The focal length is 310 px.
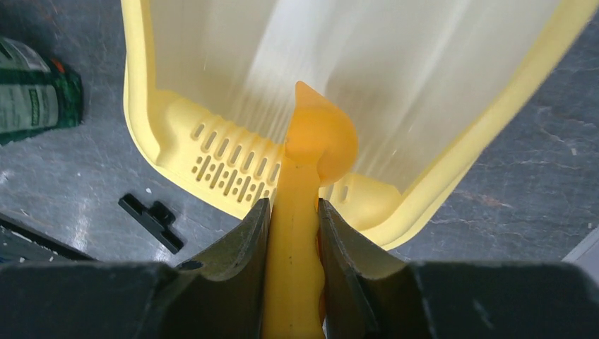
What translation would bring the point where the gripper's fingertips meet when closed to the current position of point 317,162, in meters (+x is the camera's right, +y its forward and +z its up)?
(0.013, 0.022, 0.022)

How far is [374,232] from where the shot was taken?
244 millimetres

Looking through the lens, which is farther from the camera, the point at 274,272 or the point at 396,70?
the point at 396,70

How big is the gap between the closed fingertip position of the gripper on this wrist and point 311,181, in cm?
1.5

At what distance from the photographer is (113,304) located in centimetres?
3.1

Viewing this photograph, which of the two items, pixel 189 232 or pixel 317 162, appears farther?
pixel 189 232

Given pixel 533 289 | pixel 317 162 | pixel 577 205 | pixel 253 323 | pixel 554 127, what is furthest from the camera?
pixel 577 205

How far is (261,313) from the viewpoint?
96mm

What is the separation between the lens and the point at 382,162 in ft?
1.060

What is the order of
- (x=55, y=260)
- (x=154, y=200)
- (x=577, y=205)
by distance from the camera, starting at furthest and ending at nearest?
(x=55, y=260) > (x=154, y=200) > (x=577, y=205)

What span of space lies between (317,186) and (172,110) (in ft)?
0.525

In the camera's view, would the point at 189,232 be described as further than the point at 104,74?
Yes

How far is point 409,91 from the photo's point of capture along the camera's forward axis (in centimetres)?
29.5

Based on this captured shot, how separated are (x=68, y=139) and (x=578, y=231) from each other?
23.54 inches

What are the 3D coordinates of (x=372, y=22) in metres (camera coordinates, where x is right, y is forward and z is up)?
(0.069, 0.280, 0.137)

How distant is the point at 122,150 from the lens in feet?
1.219

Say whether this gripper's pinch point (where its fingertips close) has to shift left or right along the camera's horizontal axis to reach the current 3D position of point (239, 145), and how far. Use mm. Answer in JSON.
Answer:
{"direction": "left", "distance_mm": 48}

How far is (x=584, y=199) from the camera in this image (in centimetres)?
30.8

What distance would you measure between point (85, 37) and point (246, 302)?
1.260 feet

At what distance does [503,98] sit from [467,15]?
14.3cm

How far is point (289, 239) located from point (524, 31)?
28.7 cm

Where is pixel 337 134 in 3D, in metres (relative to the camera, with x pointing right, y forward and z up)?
(0.024, 0.187, 0.022)

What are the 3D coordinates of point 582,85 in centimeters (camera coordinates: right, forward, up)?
(25.8, 27.4, 7.7)

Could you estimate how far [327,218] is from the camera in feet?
0.379

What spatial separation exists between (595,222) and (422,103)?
0.223 m

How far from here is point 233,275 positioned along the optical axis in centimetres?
6.2

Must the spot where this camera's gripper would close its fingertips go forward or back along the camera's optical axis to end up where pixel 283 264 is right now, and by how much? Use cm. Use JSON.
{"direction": "back", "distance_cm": 4.2}
